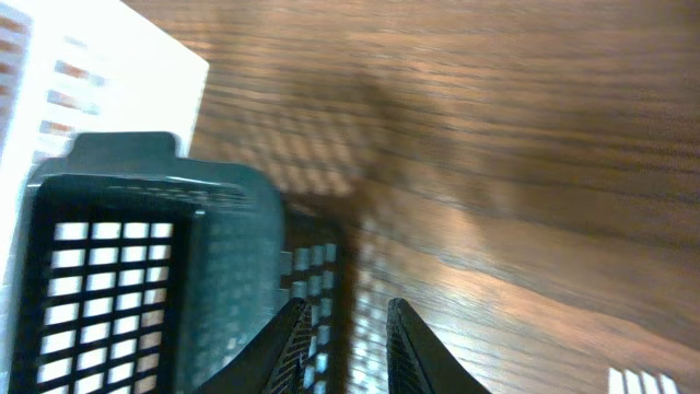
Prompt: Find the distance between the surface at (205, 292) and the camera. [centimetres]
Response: 21.0

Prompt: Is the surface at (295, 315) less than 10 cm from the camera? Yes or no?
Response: Yes

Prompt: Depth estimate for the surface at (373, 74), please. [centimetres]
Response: 18.3

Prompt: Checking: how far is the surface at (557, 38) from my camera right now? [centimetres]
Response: 15.2

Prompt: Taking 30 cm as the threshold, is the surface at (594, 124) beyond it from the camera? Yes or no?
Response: No

